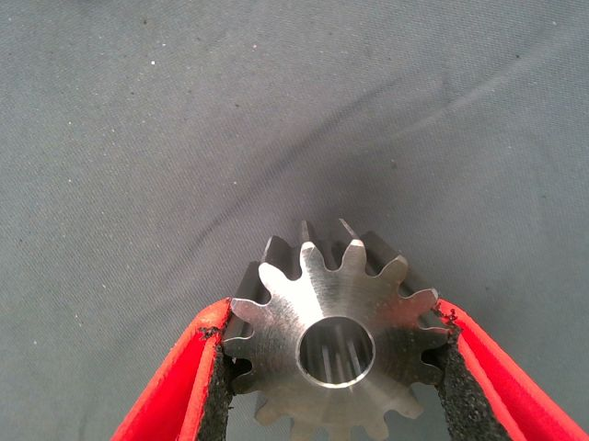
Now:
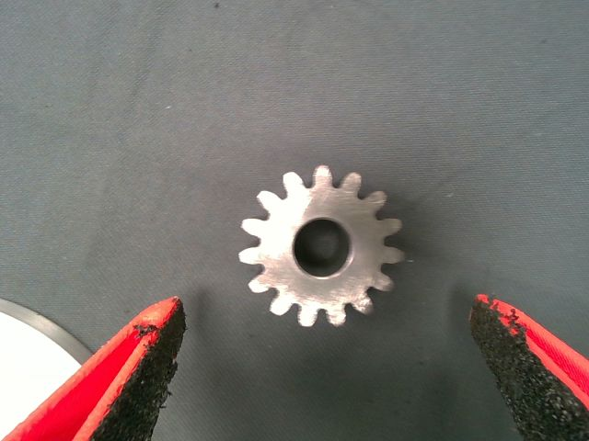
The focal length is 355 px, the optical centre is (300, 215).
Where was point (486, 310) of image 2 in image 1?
on the gripper
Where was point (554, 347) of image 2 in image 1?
on the gripper
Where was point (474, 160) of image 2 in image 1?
out of view
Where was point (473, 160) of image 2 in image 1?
out of view
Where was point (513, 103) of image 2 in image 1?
out of view
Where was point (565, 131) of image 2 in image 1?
out of view
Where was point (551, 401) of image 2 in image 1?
on the gripper
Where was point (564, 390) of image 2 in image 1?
on the gripper
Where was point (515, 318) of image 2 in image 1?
on the gripper
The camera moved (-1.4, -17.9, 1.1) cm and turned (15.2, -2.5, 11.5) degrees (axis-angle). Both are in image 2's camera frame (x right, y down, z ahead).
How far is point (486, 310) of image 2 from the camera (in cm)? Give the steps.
In image 1: it moves with the camera, so can't triangulate
Estimated depth ~ 9.1 cm
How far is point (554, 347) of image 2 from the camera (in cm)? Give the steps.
In image 1: it moves with the camera, so can't triangulate
Estimated depth ~ 7.2 cm
